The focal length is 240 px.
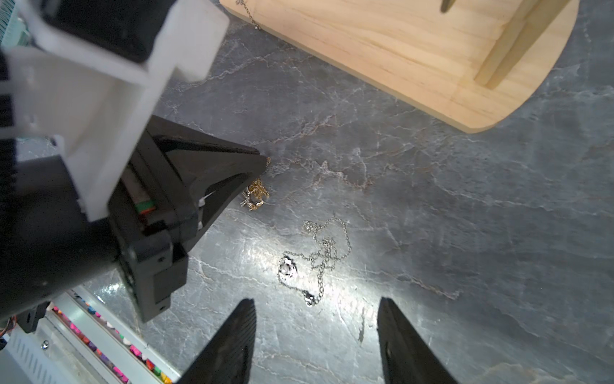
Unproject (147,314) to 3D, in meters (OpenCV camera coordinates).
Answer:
(-0.074, 0.052, 0.119)

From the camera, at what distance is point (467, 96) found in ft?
0.441

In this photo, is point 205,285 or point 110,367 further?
point 110,367

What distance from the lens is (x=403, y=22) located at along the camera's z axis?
0.150m

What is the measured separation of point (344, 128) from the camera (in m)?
0.174

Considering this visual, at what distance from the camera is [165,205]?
4.26 inches

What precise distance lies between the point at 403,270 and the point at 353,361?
6.6 cm

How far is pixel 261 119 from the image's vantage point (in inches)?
7.92

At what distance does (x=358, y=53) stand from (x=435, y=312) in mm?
162

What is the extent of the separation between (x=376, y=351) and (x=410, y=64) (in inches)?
6.76

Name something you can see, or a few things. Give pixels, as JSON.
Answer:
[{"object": "gold necklace", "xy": [256, 194]}]

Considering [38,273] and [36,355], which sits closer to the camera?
[38,273]

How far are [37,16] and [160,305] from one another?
0.357 ft

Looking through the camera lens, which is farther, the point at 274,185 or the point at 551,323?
the point at 274,185

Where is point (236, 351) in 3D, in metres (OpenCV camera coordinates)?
(-0.023, 0.048, 0.083)

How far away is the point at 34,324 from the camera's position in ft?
1.022

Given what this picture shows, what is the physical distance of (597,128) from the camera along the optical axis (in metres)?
0.121

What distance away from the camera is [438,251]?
149mm
